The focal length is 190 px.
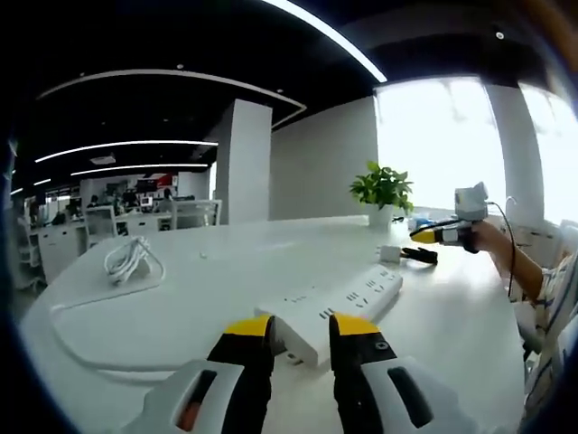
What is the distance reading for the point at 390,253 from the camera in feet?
1.347

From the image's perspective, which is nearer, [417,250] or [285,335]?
[285,335]

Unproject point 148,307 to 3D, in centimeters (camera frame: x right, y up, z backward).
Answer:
(-20.6, -11.0, -18.7)

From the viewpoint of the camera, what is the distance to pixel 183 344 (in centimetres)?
14.0

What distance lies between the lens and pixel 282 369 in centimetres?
13.0

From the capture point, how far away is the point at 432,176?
1862mm

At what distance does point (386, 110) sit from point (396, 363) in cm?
296.9

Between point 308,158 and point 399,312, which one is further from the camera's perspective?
point 308,158

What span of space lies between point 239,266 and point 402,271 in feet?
1.118

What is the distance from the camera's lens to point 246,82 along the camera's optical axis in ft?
7.217

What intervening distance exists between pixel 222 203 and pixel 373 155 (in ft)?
8.351

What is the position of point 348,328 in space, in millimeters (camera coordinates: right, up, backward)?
(26, -52, -87)

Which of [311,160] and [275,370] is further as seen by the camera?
[311,160]

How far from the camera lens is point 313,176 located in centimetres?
317.9

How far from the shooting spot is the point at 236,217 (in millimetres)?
3109

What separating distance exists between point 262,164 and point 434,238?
3335 mm

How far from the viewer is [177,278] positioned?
0.977 ft
